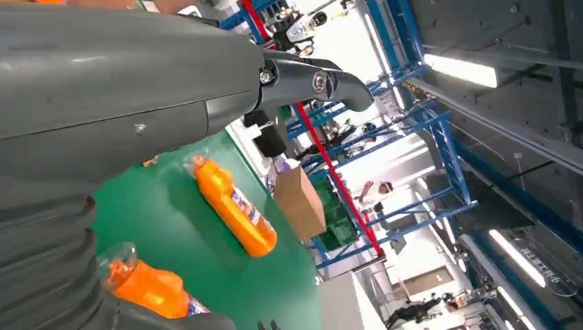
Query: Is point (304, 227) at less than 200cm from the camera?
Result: Yes
